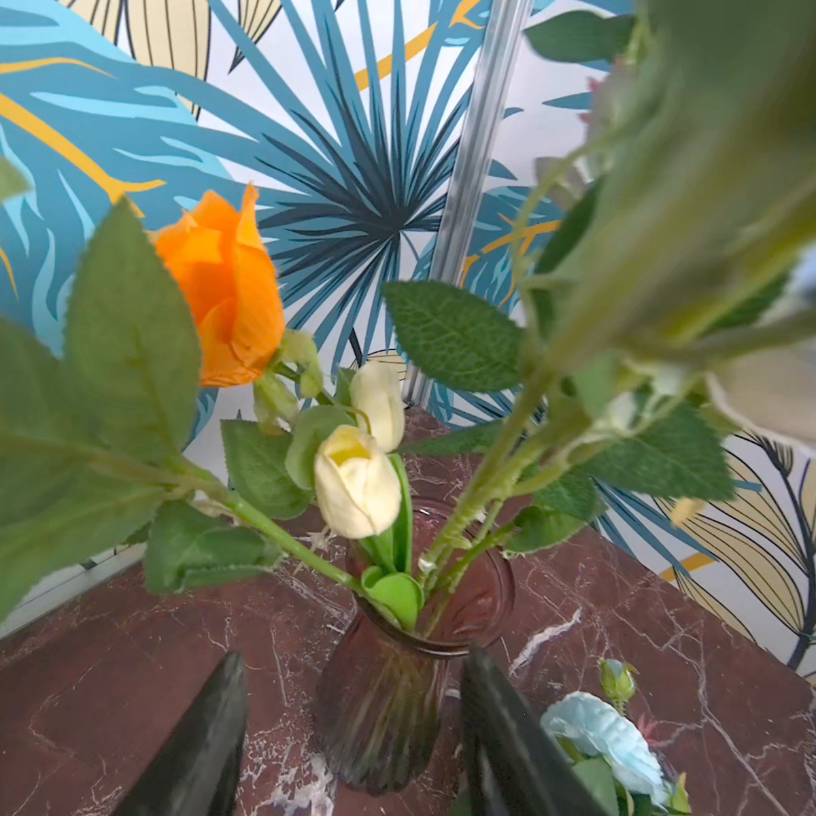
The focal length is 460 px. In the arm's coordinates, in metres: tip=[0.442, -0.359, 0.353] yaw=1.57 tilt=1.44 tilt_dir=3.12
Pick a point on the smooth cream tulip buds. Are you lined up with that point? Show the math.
Smooth cream tulip buds: pixel (355, 483)
Going straight down, the gripper lands: below the image
Gap right in the image ~ 0.005 m
Gap up in the image ~ 0.073 m
Image right, in the arm's axes = (cos(yaw), sin(yaw)) = (cos(1.57), sin(1.57)) = (0.001, 1.000)
Image up, in the arm's axes = (-sin(yaw), cos(yaw)) = (-1.000, 0.001)
Move = gap right * image right + gap up * image up = 0.005 * (0.001, 1.000) + 0.073 * (-1.000, 0.001) = (-0.073, 0.005) m
New position = tip + move = (0.442, -0.359) + (-0.073, 0.005) = (0.369, -0.354) m
Length of the move = sqrt((-0.073)**2 + 0.005**2) = 0.073 m
Lined up (within 0.02 m)? 0.073 >= 0.02, so no
